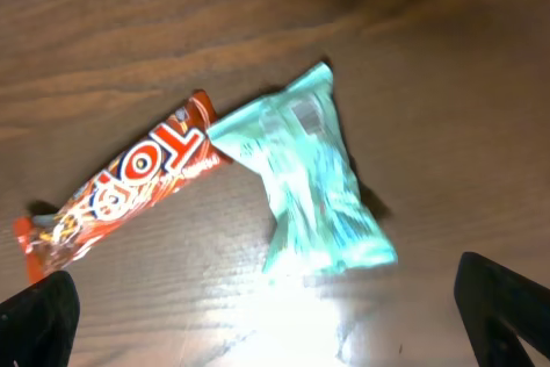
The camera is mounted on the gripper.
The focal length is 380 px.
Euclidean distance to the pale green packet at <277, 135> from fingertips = 133 millimeters
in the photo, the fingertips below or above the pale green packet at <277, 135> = below
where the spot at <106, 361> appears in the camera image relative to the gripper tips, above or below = below
